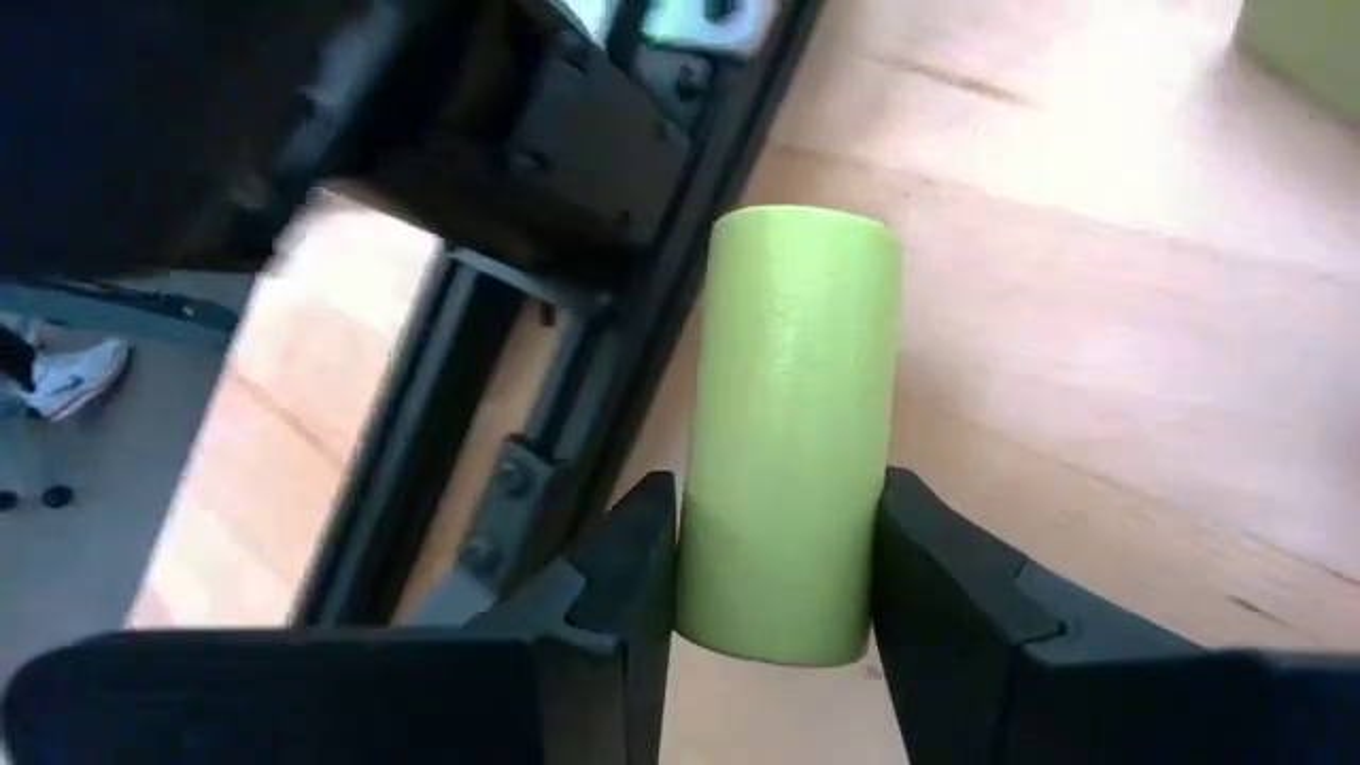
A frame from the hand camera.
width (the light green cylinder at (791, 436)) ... 2.8 centimetres
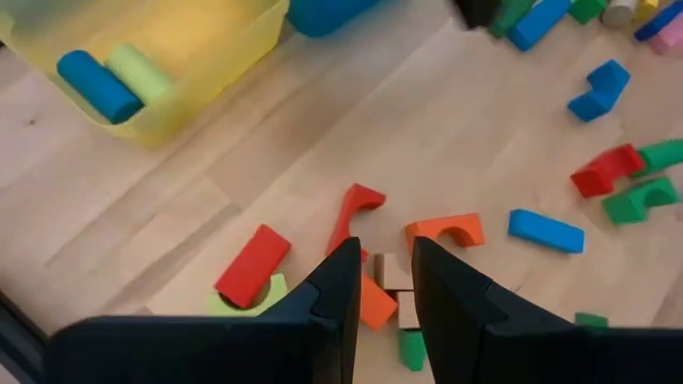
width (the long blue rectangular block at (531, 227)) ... 2.8 centimetres
